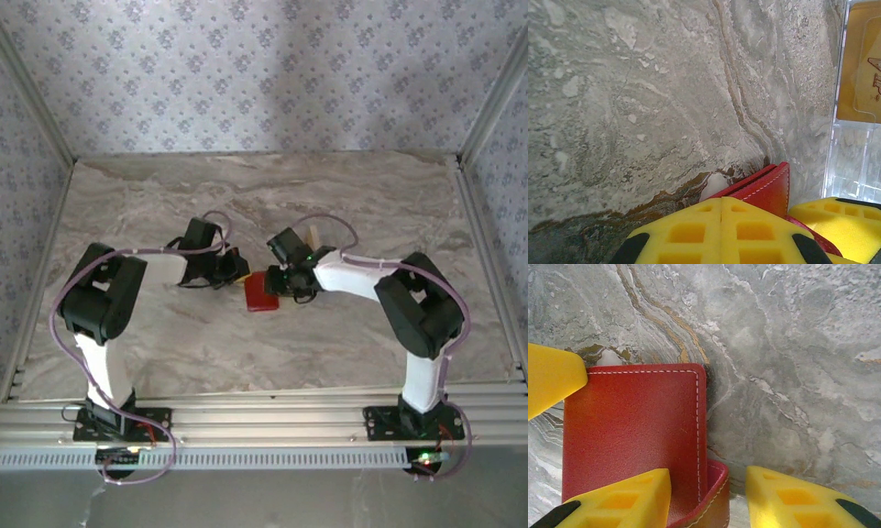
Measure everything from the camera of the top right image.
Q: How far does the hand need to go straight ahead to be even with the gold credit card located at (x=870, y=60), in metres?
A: 0.109 meters
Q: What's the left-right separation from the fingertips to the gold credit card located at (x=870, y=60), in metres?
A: 0.115 meters right
